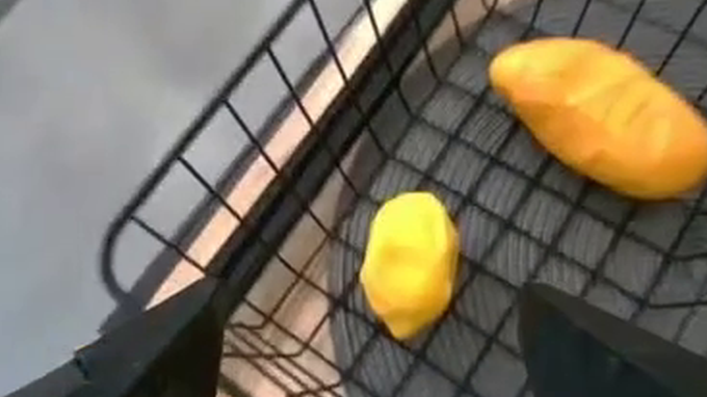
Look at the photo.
The spot at pixel (578, 261) has a depth from the camera of 0.326 m.
Compared with the spot at pixel (282, 288), the spot at pixel (131, 37) is farther from the lens by 1.146 m.
The spot at pixel (557, 318) lies at roughly 0.092 m from the camera.
As far as I can tell, the spot at pixel (669, 293) is 0.315 m from the camera.
The z-distance from the camera to the spot at pixel (239, 369) is 0.329 m.
